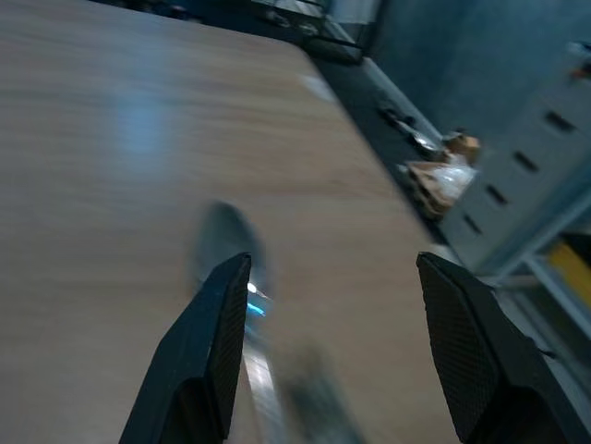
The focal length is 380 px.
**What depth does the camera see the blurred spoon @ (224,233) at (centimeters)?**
20.2 cm.

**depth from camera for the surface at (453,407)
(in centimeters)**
8.1 cm.

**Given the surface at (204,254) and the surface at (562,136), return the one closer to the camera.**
The surface at (204,254).

